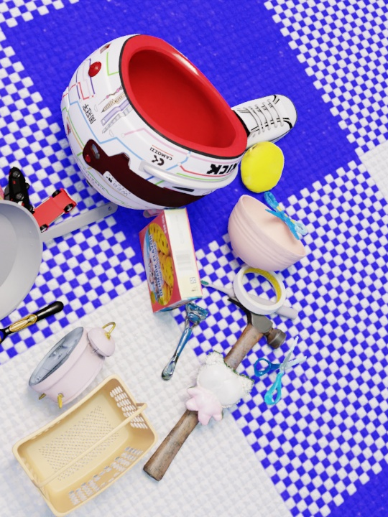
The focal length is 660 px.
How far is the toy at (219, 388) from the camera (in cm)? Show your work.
Edge pixels: (244, 375), (202, 424)
Real size across the line of sight ≈ 10.5 cm
Size in pixels = sqrt((244 - 202)^2 + (424 - 375)^2) = 65 px
Distance = focal length * real size / size in pixels = 660 * 10.5 / 65 = 106.6 cm
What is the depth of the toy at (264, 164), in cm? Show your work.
Edge pixels: (262, 141), (262, 192)
Real size across the line of sight ≈ 9.2 cm
Size in pixels = 192 - 141 = 51 px
Distance = focal length * real size / size in pixels = 660 * 9.2 / 51 = 119.1 cm
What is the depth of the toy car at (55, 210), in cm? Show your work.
Edge pixels: (37, 222), (69, 195)
Real size across the line of sight ≈ 7.0 cm
Size in pixels = sqrt((69 - 37)^2 + (222 - 195)^2) = 42 px
Distance = focal length * real size / size in pixels = 660 * 7.0 / 42 = 110.0 cm
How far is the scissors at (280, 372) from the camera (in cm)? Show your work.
Edge pixels: (297, 335), (267, 406)
Real size across the line of sight ≈ 13.0 cm
Size in pixels = sqrt((297 - 267)^2 + (406 - 335)^2) = 77 px
Distance = focal length * real size / size in pixels = 660 * 13.0 / 77 = 111.4 cm
